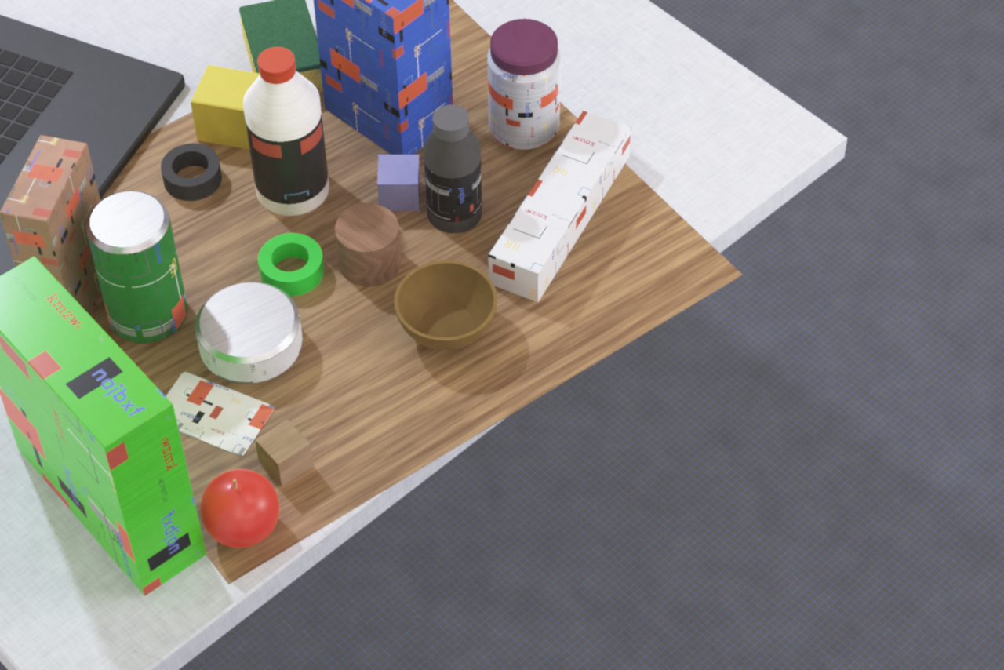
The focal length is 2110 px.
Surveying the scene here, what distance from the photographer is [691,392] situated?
2.626 m

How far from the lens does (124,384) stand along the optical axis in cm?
147.3

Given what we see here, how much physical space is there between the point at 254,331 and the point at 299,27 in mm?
350

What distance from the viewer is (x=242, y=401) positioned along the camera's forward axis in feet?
5.595

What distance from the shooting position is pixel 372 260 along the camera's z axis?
1753 mm

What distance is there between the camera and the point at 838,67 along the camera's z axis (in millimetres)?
2977

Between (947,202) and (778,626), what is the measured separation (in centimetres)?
70.6

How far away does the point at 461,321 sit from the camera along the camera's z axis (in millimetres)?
1750

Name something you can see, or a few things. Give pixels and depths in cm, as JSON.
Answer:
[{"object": "box", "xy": [96, 429], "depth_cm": 144.9}, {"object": "jar", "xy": [524, 84], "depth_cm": 180.3}]

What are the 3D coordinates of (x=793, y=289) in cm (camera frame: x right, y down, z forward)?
(37.7, -5.8, 272.7)

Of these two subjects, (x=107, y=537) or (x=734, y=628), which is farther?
(x=734, y=628)

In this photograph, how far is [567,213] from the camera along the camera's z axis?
1.776 meters

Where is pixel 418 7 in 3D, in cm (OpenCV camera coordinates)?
(-6.9, -27.2, 174.9)

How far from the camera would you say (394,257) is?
176.8 centimetres

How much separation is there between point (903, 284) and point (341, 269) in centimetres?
115.3

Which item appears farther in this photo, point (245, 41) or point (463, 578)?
point (463, 578)

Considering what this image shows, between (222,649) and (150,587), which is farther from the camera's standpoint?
(222,649)

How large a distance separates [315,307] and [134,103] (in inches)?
11.35
